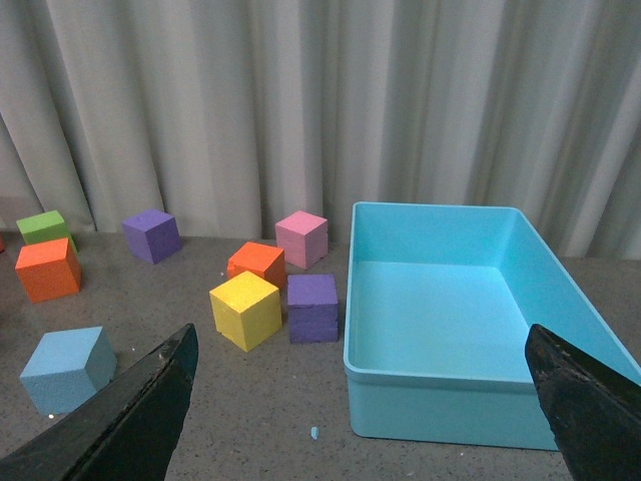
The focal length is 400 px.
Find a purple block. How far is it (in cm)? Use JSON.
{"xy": [152, 235], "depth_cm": 62.8}
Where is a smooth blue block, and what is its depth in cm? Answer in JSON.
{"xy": [72, 363], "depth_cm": 38.0}
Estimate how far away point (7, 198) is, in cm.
70.6
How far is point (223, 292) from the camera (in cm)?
46.8
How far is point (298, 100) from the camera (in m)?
0.582
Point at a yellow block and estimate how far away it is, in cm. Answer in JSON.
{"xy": [245, 303], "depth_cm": 45.2}
